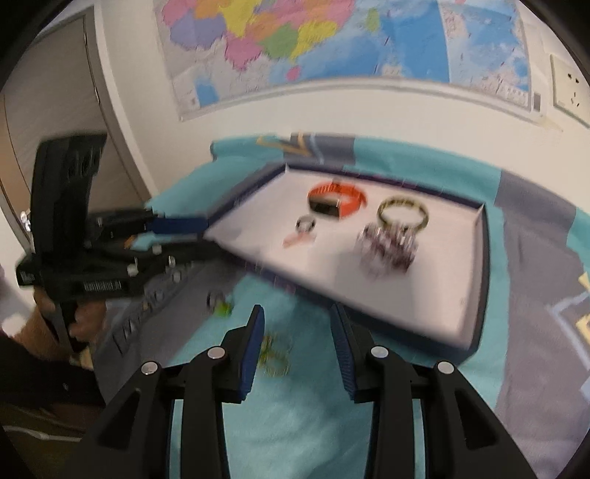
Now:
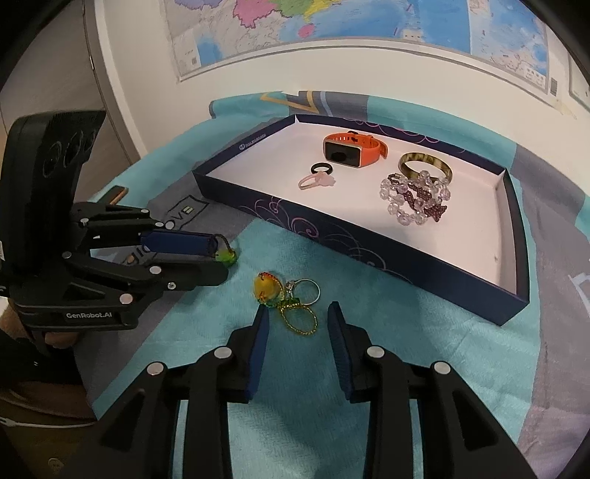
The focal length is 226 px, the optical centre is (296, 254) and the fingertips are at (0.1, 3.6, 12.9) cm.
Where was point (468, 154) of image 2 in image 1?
[446, 193]
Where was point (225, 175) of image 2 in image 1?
[221, 230]
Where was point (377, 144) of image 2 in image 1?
[357, 195]
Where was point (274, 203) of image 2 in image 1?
[259, 267]
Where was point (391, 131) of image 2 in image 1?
[373, 177]
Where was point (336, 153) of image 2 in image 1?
[320, 204]
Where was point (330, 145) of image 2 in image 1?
[313, 199]
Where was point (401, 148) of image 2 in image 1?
[382, 193]
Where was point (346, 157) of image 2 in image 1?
[329, 208]
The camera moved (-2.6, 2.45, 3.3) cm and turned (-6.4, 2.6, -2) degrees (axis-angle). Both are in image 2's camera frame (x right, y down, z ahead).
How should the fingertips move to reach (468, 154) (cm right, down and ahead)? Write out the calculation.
In image 1: (446, 193)
Lens distortion: too large to triangulate
Depth by eye: about 18.4 cm
Right of the camera: about 19.7 cm
Down from the camera: about -11.6 cm
Offset = (right, down, depth) - fingertips = (19.7, -11.6, 18.4) - (0.1, 3.6, 12.9) = (19.6, -15.2, 5.5) cm
Between the fingers? no
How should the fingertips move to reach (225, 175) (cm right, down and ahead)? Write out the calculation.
In image 1: (221, 230)
Lens distortion: too large to triangulate
Depth by eye: about 23.7 cm
Right of the camera: about -8.1 cm
Down from the camera: about -9.0 cm
Offset = (right, down, depth) - fingertips = (-8.1, -9.0, 23.7) - (0.1, 3.6, 12.9) = (-8.2, -12.6, 10.8) cm
Between the fingers? no
